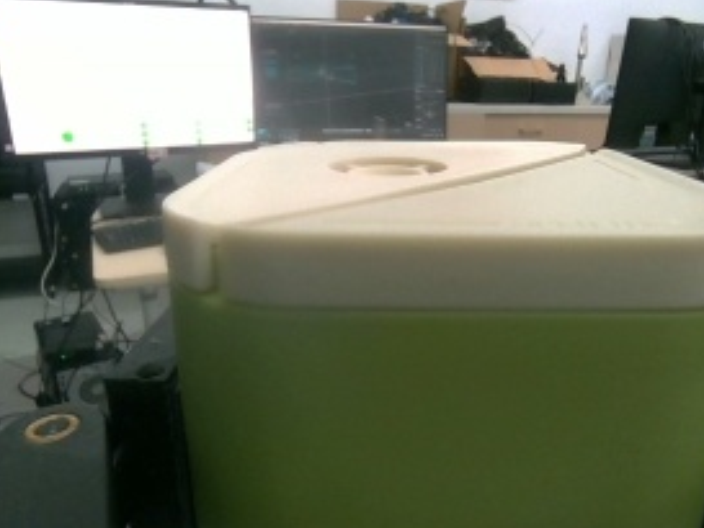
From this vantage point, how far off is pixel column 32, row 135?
50.8 in

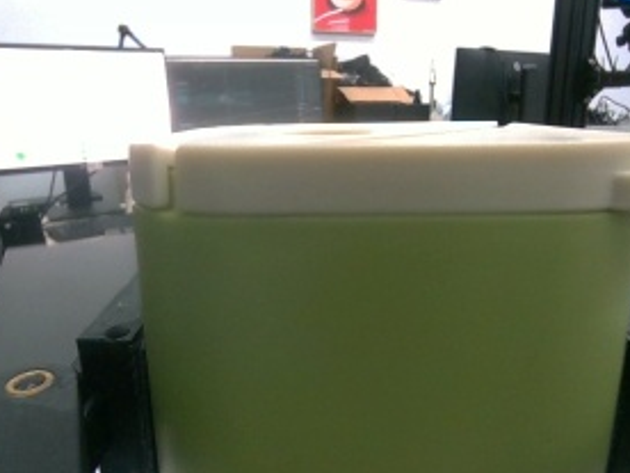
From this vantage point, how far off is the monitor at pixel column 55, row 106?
57.0 in

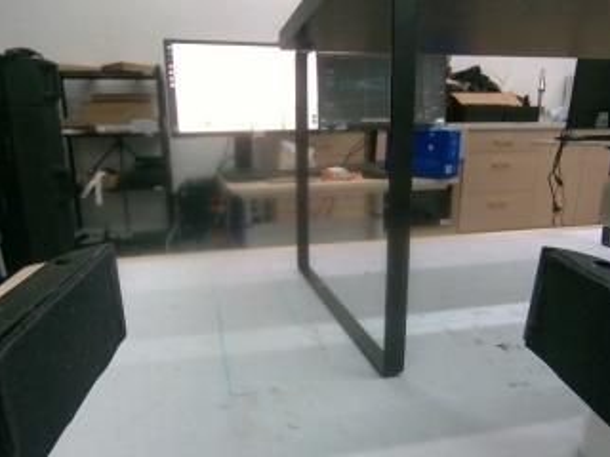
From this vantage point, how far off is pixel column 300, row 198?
15.8 in

